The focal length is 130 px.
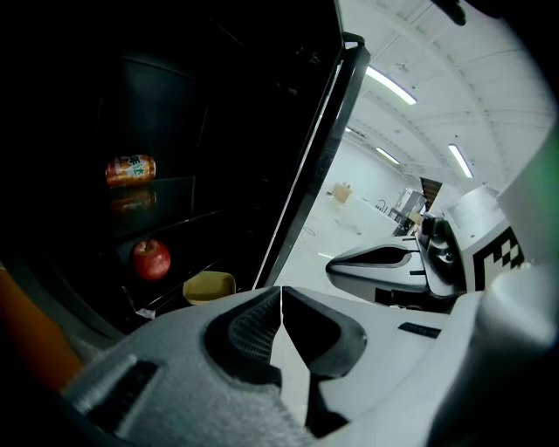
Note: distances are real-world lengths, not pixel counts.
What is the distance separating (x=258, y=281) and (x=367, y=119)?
5100mm

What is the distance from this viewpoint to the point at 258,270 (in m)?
0.396

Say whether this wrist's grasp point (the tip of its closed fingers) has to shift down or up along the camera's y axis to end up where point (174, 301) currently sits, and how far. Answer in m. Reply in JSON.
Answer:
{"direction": "down", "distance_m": 0.211}

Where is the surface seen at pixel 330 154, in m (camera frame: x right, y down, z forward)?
(0.106, -0.143, 0.243)

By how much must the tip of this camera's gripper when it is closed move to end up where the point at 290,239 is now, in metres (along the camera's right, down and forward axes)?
(0.021, -0.014, 0.225)

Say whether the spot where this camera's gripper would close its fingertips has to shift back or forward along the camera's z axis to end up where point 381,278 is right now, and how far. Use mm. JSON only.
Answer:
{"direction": "back", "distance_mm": 21}

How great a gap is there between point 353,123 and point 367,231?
3921 millimetres

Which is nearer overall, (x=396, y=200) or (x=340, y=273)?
(x=340, y=273)

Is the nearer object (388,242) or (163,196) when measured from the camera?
(388,242)

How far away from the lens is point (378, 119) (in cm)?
264.6

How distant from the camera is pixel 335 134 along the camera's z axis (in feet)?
0.713

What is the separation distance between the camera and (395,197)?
4.620 metres

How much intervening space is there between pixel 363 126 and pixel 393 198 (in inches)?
130.08

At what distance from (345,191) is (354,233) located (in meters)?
2.728

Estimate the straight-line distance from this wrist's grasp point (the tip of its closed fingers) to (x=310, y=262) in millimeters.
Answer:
1262

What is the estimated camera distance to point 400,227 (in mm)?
4089

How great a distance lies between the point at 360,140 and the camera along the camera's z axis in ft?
13.816

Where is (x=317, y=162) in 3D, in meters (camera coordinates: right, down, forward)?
(0.076, -0.122, 0.241)

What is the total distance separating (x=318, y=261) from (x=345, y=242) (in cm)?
91.6

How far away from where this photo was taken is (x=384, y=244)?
12.5cm

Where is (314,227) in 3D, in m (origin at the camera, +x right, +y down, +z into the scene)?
(0.546, 0.051, 2.029)

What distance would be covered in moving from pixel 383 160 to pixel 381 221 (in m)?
3.807

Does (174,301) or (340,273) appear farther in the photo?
(174,301)

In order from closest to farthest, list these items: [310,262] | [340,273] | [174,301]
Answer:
[340,273], [174,301], [310,262]

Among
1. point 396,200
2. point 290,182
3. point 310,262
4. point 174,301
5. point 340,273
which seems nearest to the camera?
point 340,273

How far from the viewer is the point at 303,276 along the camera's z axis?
3.604 feet

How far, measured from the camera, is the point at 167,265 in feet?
0.685
